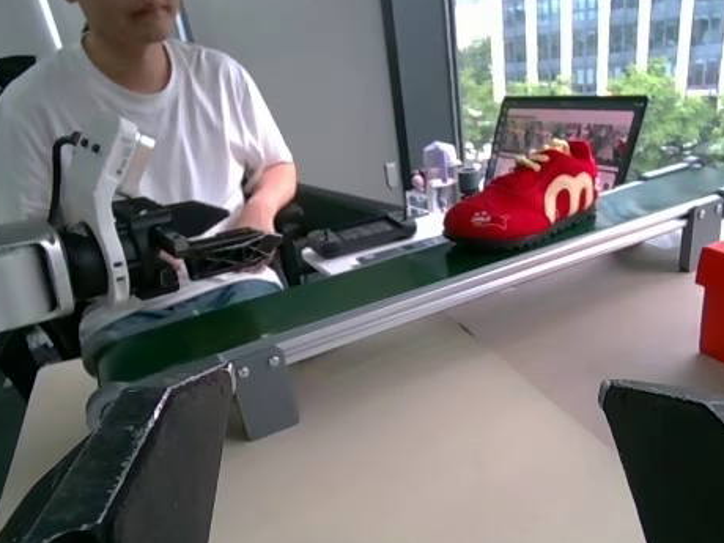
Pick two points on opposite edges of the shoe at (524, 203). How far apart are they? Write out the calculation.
Actual size ~ 6.7 cm
Edge pixels: (509, 174), (543, 241)
Size in the image = sqrt((543 - 509)**2 + (241 - 174)**2) = 75 px
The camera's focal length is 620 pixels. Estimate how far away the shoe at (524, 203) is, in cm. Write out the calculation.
Depth = focal length * actual size / size in the image = 620 * 6.7 / 75 = 55.4 cm
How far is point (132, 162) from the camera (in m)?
0.39
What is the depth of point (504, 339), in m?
0.54
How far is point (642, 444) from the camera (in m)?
0.09
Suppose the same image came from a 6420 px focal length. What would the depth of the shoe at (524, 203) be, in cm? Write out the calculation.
Depth = focal length * actual size / size in the image = 6420 * 6.7 / 75 = 573.5 cm
